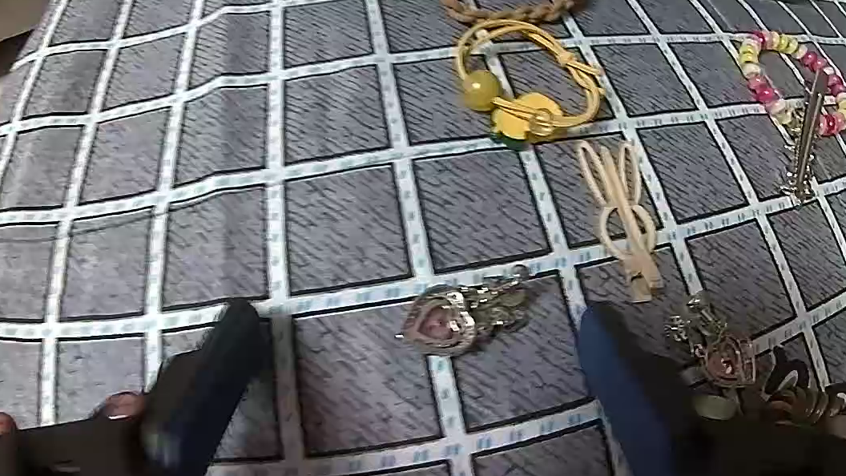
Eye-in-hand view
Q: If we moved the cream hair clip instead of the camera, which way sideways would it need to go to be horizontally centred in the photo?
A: Left
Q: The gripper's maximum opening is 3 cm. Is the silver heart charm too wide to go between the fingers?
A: No
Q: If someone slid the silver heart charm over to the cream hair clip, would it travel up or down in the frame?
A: Up
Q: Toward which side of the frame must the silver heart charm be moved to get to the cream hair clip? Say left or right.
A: Right
